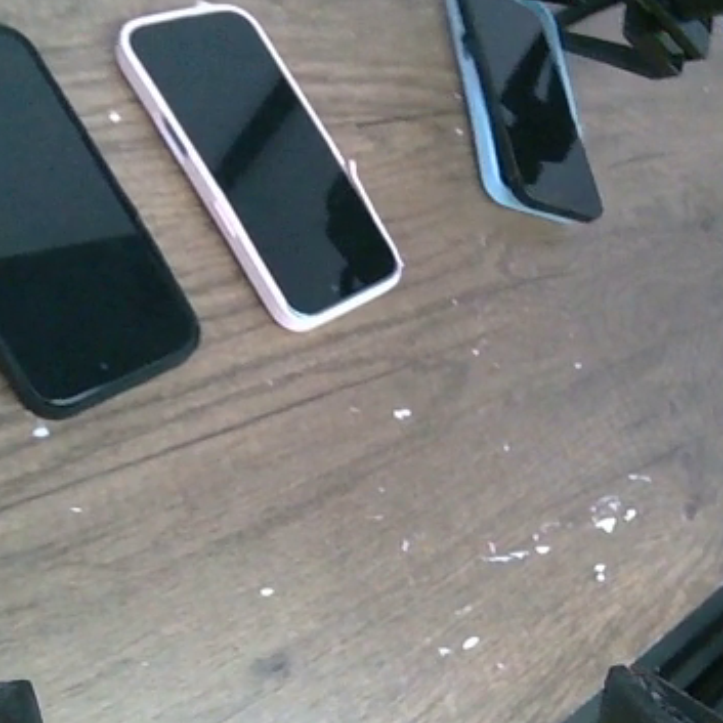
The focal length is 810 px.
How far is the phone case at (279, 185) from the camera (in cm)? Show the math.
True size ~ 15.5 cm
Edge pixels: (174, 11), (354, 309)
Size in the image = sqrt((354 - 174)**2 + (309 - 11)**2) = 348 px
Depth = focal length * true size / size in the image = 810 * 15.5 / 348 = 36.1 cm
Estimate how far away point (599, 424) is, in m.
0.430
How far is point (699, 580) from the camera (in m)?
0.435
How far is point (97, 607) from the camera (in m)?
0.276
